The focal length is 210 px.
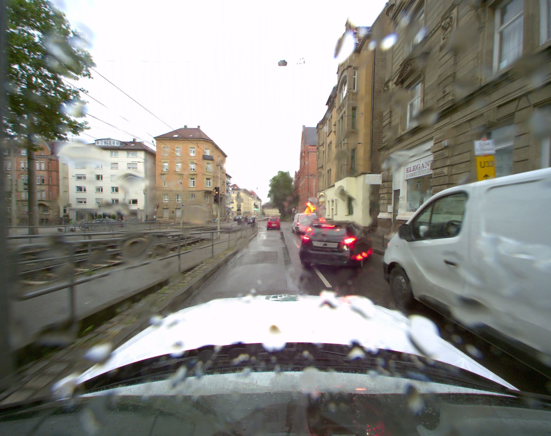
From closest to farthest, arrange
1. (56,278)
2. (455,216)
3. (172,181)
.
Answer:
(455,216)
(56,278)
(172,181)

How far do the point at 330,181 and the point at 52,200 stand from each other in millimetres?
63591

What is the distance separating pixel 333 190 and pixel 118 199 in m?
50.4

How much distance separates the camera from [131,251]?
31.8 ft

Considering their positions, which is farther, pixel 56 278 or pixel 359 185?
pixel 359 185

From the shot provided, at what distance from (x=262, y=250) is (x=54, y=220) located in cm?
6514

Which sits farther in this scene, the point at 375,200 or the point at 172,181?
the point at 172,181

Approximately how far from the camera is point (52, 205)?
158ft

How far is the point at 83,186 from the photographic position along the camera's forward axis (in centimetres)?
4836

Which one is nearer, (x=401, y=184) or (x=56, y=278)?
(x=56, y=278)

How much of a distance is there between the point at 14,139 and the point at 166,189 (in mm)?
53091

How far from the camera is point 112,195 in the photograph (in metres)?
48.5

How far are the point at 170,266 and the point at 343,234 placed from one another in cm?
452

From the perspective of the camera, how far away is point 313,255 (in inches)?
227

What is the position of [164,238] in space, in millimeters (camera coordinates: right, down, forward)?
(-8548, 1587, 15309)

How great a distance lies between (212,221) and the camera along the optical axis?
4781 cm

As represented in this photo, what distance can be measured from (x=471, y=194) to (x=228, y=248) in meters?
8.43

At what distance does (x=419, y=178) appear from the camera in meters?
11.1

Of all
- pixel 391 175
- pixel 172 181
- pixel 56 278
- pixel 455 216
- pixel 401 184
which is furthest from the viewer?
pixel 172 181

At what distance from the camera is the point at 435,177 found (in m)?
8.50

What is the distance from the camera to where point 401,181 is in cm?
1112

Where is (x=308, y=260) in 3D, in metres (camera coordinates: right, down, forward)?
(0.85, 1.24, 5.92)

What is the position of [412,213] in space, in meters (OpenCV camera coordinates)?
(2.08, -0.05, 3.23)
